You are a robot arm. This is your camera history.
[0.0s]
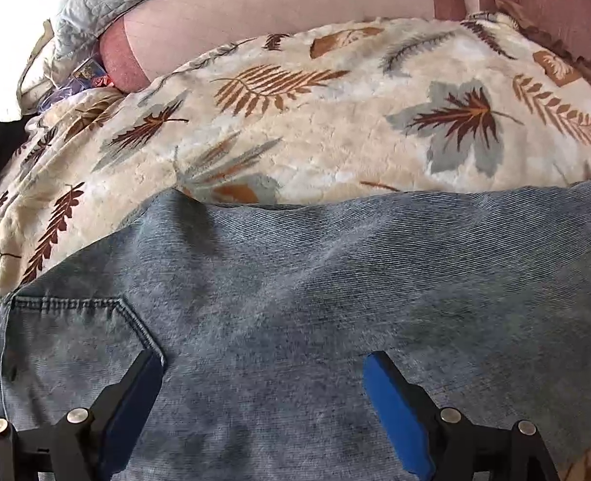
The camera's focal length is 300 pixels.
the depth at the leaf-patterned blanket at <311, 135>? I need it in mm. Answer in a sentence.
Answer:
The leaf-patterned blanket at <311, 135> lies at roughly 259mm from the camera.
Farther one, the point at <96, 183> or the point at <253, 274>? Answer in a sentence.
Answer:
In terms of distance to the camera, between the point at <96, 183> and the point at <253, 274> the larger belongs to the point at <96, 183>.
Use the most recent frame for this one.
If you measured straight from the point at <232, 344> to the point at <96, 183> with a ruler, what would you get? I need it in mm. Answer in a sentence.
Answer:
Going straight from the point at <232, 344> to the point at <96, 183> covers 291mm.
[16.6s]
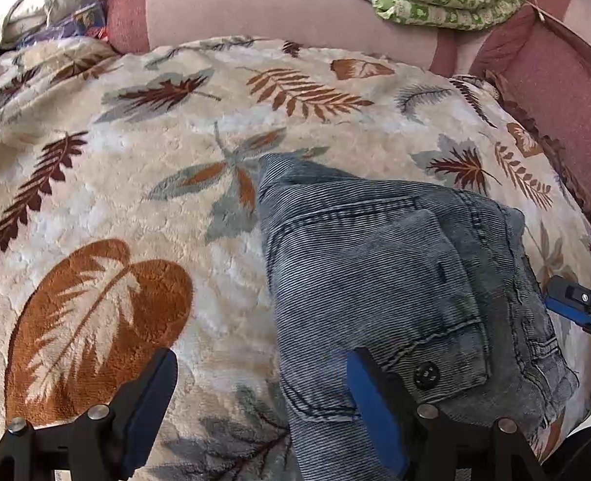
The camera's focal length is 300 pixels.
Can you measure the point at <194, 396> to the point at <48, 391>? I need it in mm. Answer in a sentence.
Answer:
Measured point to point, the point at <194, 396> and the point at <48, 391> are 89mm apart.
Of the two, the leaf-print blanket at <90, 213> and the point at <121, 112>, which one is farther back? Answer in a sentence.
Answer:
Measured from the camera, the farther of the leaf-print blanket at <90, 213> and the point at <121, 112> is the point at <121, 112>.
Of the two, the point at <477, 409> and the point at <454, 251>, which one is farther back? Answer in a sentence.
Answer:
Between the point at <477, 409> and the point at <454, 251>, the one lying at greater depth is the point at <454, 251>.
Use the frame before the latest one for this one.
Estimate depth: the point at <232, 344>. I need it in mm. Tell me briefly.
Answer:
The point at <232, 344> sits 135mm from the camera.
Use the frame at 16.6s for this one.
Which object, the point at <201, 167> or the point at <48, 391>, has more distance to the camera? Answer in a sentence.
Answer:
Depth comparison of the point at <201, 167> and the point at <48, 391>: the farther is the point at <201, 167>.
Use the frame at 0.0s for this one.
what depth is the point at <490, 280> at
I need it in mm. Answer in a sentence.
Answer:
Relative to the camera, the point at <490, 280> sits at a depth of 138mm.
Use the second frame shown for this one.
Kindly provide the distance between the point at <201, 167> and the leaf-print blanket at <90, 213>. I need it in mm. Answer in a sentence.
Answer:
The real-world distance between the point at <201, 167> and the leaf-print blanket at <90, 213> is approximately 102mm.
